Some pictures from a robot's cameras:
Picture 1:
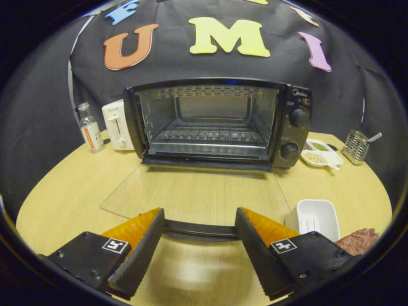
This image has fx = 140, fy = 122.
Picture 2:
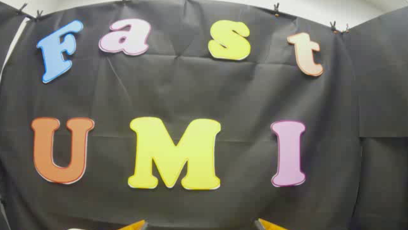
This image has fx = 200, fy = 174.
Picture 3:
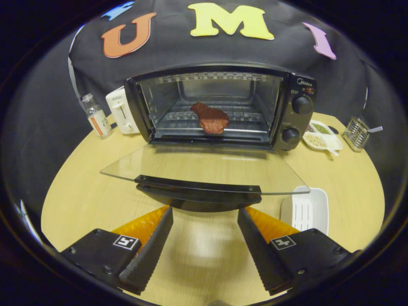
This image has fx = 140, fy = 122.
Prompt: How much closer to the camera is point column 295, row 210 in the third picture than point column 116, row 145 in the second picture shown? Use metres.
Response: 0.554

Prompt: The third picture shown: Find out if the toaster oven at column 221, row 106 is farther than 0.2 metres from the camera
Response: Yes.

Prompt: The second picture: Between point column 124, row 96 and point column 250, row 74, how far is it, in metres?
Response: 0.523

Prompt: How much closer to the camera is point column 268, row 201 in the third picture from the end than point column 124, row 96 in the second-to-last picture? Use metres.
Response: 0.564

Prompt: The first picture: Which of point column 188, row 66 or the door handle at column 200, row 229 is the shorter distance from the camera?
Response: door handle at column 200, row 229

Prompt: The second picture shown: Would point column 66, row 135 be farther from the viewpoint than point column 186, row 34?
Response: No.

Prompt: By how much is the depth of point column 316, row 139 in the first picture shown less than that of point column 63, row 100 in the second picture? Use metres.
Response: 0.308

